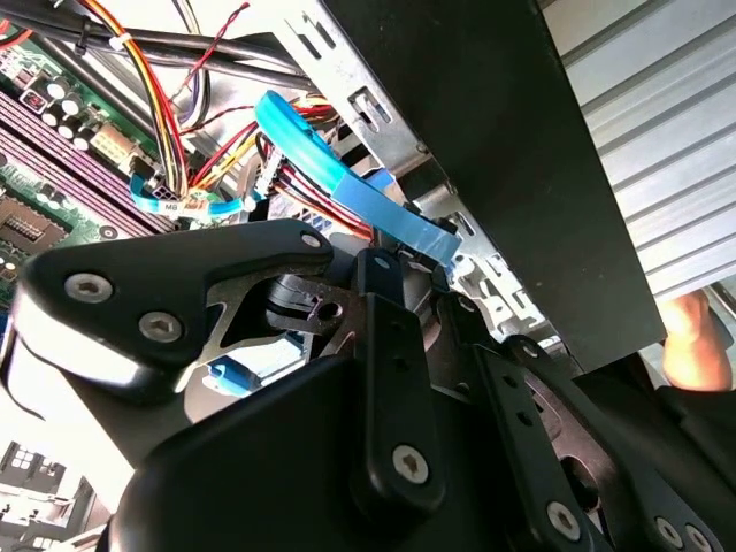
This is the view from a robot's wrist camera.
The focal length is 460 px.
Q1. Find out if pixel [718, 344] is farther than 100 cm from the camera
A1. no

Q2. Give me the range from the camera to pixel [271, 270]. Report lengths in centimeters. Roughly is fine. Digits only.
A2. 10

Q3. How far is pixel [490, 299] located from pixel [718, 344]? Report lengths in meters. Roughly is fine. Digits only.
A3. 0.62

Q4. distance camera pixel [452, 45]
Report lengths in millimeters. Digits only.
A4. 96

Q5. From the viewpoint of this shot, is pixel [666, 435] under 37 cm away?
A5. no

